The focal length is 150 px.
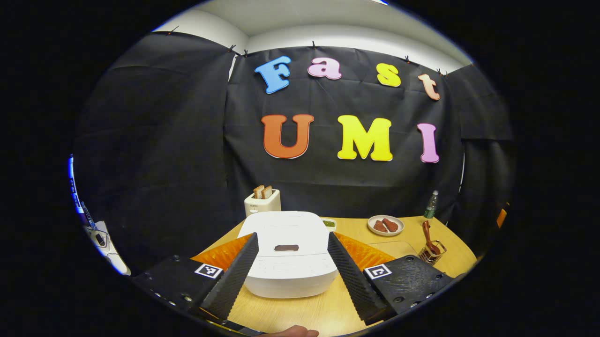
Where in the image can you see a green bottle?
[431, 205]

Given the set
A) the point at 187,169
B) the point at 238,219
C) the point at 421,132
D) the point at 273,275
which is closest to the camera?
the point at 273,275

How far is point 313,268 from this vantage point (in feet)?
0.66

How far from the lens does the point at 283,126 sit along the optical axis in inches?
33.39

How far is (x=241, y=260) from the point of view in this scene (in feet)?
0.28

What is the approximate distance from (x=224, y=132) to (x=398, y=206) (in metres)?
1.24

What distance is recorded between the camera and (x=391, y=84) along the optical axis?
2.256ft

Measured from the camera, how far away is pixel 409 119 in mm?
707

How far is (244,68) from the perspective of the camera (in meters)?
0.77

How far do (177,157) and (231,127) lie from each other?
1.337 feet

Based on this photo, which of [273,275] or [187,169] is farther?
[187,169]

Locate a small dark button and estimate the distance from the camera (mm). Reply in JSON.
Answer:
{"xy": [286, 247], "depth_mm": 259}

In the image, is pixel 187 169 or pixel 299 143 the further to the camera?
pixel 299 143

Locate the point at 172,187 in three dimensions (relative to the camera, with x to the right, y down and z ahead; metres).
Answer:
(-0.637, 0.097, 0.546)

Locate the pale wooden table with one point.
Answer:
(300, 311)

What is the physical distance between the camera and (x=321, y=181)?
859 mm

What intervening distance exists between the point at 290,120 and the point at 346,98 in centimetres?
37.8

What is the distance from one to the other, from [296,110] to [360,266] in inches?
35.34

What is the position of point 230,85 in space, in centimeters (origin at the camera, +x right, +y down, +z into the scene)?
(-47.7, -67.2, 79.1)

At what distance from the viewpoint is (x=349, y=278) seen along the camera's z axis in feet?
0.23
